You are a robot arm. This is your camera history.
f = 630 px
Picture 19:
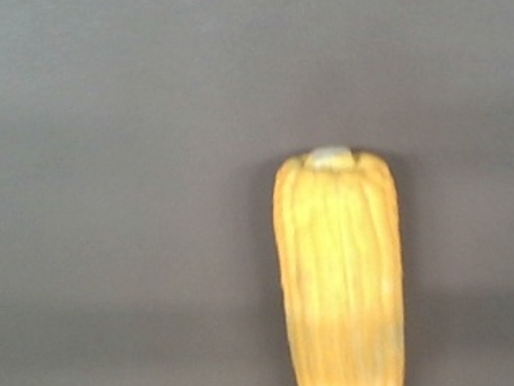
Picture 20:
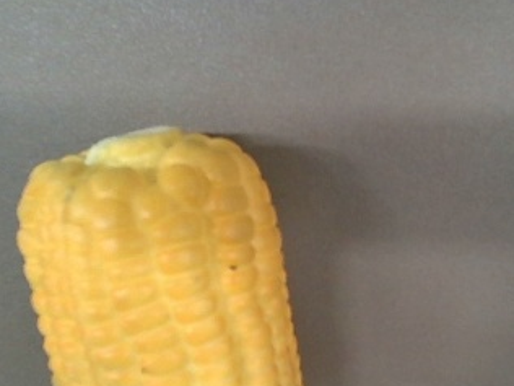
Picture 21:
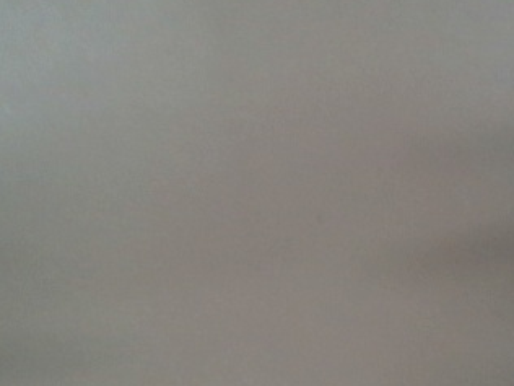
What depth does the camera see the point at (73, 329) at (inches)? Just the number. 23.3
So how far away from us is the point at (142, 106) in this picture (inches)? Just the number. 21.4
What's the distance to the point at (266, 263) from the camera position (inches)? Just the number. 22.3
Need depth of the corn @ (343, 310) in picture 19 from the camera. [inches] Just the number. 9.6
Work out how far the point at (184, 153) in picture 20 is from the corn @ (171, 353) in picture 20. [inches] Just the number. 1.4
